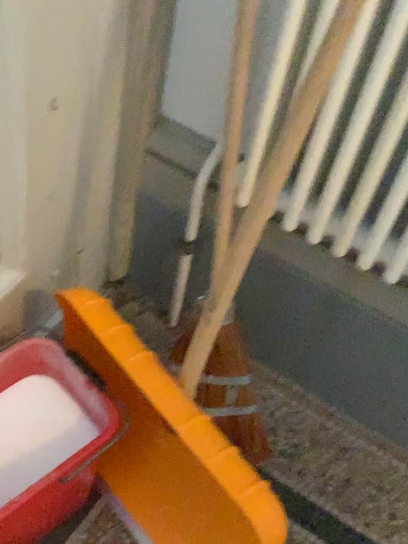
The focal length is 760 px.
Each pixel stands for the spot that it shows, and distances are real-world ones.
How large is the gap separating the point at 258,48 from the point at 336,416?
0.78 meters

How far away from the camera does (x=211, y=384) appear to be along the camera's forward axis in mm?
1370

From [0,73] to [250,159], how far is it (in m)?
0.37

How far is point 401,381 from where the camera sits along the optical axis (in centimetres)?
145

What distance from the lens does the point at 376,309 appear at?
1.38 meters

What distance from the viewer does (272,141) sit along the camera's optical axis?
1096 millimetres

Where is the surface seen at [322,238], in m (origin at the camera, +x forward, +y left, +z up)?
(1.34, -0.21, 0.06)

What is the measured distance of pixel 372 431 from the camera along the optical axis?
1.54 meters

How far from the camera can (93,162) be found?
139 cm

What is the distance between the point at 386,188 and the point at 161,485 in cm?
63

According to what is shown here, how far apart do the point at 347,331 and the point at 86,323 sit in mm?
499

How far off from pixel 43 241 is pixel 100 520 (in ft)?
1.68

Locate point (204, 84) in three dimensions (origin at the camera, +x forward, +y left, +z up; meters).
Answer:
(1.36, 0.00, 0.33)

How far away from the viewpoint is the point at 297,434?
1519 mm

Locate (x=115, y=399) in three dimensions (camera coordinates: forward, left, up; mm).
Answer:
(1316, 156, -223)

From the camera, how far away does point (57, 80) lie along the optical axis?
3.74ft

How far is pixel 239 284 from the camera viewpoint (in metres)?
1.53
